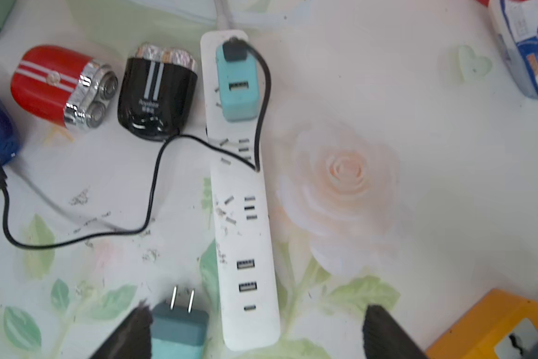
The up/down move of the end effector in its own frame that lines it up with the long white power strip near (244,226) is 7 cm down.
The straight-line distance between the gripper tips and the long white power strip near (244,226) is 14 cm.
